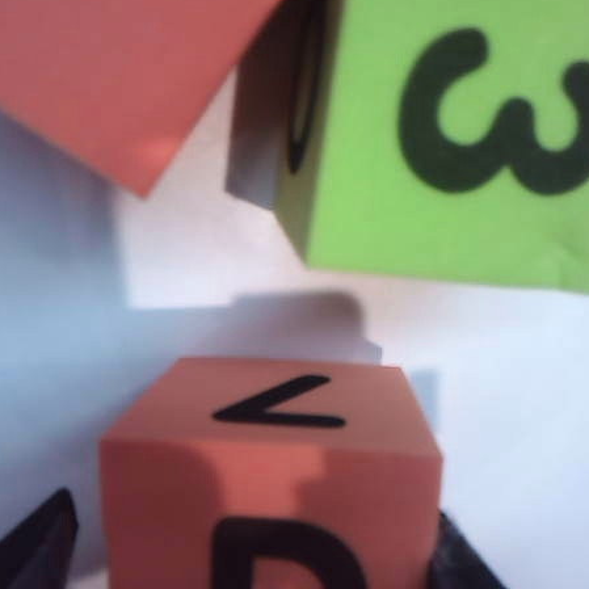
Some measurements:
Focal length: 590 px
The gap between the jaw tips and the red-orange block at x=108, y=54 is about 3 in.
